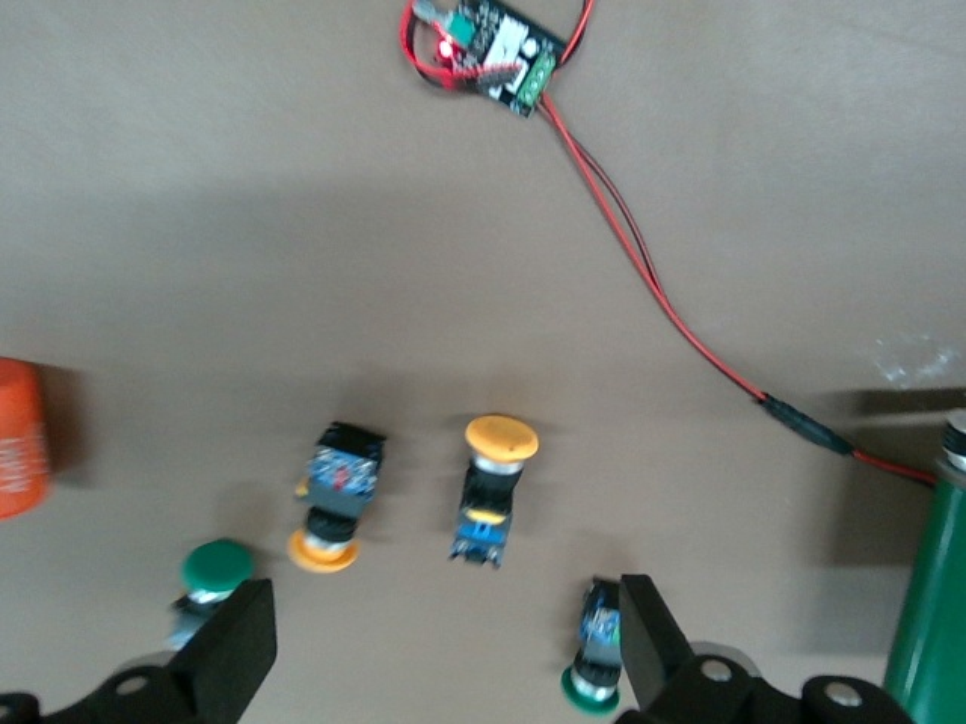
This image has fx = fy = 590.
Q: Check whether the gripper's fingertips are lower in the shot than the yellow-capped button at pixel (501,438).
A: Yes.
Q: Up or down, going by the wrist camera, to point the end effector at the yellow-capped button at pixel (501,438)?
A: As shown by the wrist cam, the gripper reaches the yellow-capped button at pixel (501,438) in aim by moving up.
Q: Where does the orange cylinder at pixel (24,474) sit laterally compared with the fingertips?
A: The left-right offset of the orange cylinder at pixel (24,474) with respect to the end effector is 0.247 metres to the left.
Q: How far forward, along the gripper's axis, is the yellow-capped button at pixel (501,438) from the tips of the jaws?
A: Along the tool axis, the yellow-capped button at pixel (501,438) sits beyond the tool tip by 0.142 metres.
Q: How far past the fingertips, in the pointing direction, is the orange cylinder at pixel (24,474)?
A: Projected onto the approach axis, the distance from the fingertips to the orange cylinder at pixel (24,474) comes to 0.158 metres.
